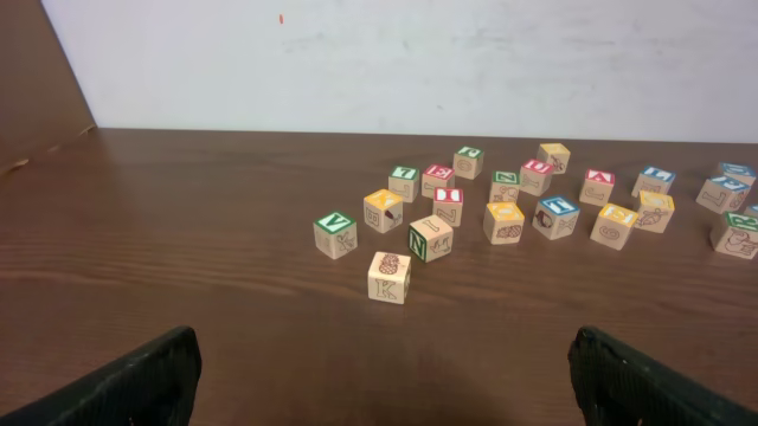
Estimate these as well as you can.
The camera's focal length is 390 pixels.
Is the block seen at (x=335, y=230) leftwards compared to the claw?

yep

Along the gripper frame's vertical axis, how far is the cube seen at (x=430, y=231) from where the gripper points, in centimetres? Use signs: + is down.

9.7

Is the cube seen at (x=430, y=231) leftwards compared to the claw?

nope

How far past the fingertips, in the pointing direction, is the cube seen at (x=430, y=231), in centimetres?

23.7

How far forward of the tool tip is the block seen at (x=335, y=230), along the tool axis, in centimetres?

24.0

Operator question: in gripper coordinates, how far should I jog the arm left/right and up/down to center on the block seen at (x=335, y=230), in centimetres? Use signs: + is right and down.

-4.2, 9.8

